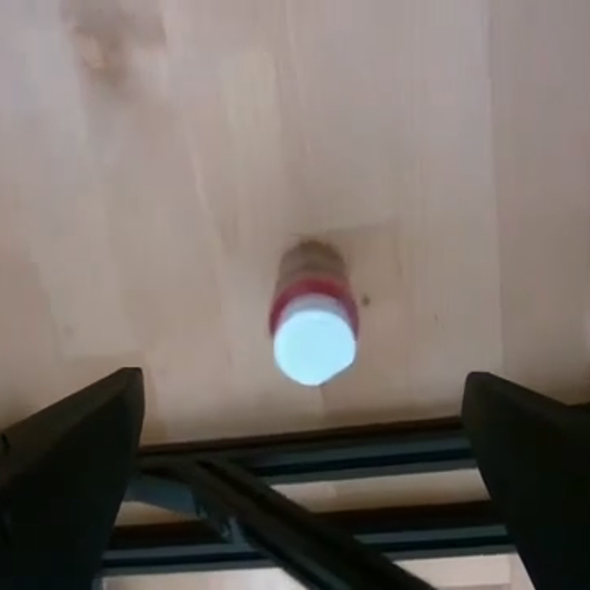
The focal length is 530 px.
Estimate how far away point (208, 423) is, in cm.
29.8
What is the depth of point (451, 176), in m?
0.25
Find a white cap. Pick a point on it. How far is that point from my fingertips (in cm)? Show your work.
Where the fingertips would meet: at (301, 393), depth: about 11.0 cm
White cap: at (315, 341), depth: about 17.3 cm
Forward = object depth - fingertip depth = 17.3 - 11.0 = 6.3 cm
Right of the fingertips: about 1.0 cm
Down from the fingertips: about -0.6 cm
Distance = sqrt(forward^2 + right^2 + down^2) = sqrt(6.3^2 + 1.0^2 + (-0.6)^2) = 6.4 cm
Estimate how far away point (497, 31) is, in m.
0.23
